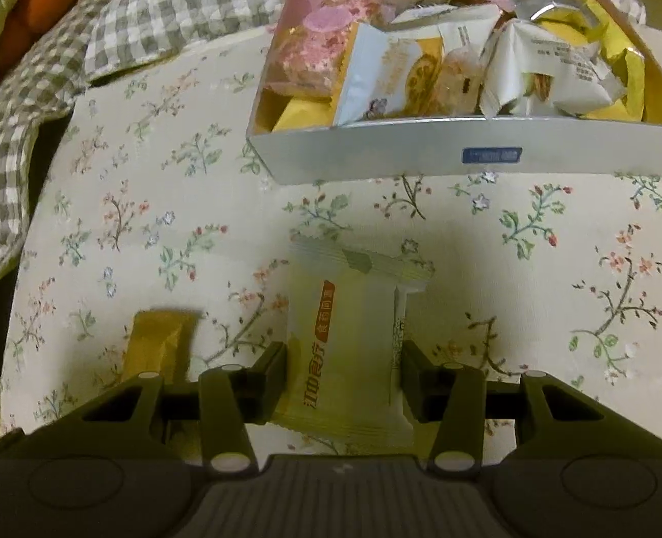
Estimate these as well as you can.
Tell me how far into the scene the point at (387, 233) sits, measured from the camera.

7.8 inches.

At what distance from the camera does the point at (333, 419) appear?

5.0 inches.

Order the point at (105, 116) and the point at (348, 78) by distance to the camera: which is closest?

The point at (348, 78).

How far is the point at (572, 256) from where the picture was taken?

6.4 inches.

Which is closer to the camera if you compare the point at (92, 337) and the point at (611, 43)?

The point at (611, 43).

